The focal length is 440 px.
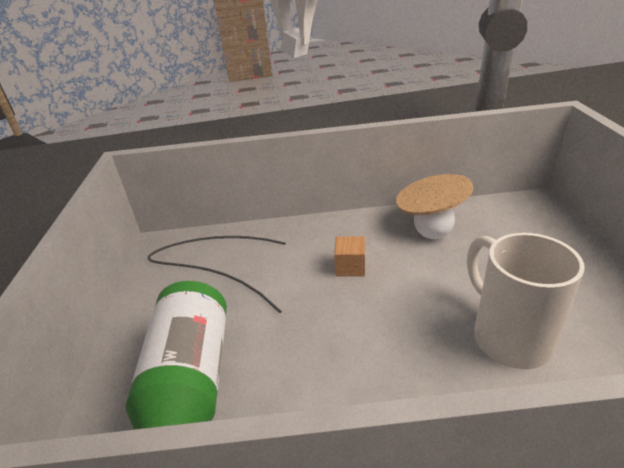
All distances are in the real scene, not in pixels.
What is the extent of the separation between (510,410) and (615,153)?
0.388 metres

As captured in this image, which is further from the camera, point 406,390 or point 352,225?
point 352,225

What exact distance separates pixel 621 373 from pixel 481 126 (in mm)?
315

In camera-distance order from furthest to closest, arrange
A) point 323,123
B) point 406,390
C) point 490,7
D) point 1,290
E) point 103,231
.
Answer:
point 323,123
point 490,7
point 1,290
point 103,231
point 406,390

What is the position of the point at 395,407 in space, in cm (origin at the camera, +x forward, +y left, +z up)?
(23.7, -4.4, -9.3)

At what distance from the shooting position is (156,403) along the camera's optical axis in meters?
0.315

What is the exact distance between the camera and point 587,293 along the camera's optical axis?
1.481 feet

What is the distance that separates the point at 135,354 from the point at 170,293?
0.084 m

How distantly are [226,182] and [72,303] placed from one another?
0.237 m

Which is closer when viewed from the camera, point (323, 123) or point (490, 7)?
point (490, 7)

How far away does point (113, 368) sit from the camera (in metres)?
0.419

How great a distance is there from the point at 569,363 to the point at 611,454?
5.09 inches

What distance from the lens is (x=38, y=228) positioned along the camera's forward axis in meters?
0.644

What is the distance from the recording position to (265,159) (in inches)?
21.98

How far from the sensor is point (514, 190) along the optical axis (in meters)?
0.616

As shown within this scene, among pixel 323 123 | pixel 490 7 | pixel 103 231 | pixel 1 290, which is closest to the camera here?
pixel 103 231

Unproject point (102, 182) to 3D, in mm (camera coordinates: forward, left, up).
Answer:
(505, 242, 59)

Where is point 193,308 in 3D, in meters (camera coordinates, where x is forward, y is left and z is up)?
(0.385, 0.104, -0.065)

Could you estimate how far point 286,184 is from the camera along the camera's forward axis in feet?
1.907

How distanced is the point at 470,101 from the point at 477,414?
81.3cm

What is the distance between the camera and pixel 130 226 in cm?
57.3

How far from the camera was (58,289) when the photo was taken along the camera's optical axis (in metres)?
0.393
